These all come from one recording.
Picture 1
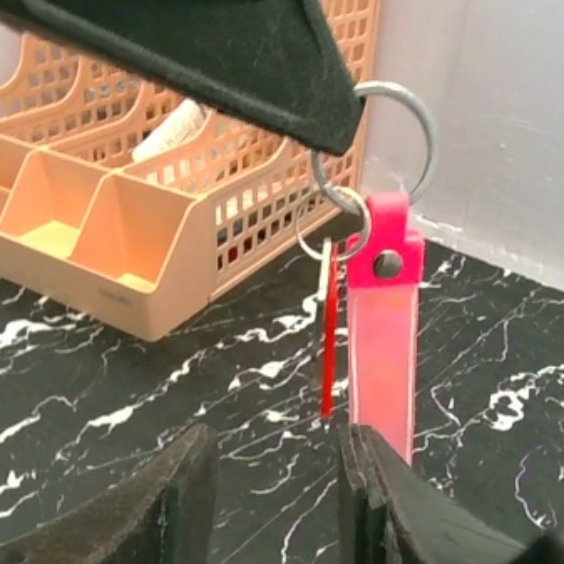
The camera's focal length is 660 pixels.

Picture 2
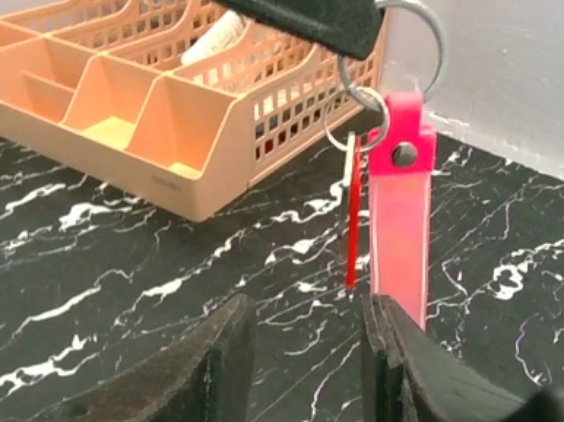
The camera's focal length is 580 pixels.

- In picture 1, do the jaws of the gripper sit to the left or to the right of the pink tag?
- Left
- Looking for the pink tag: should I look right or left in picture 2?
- Right
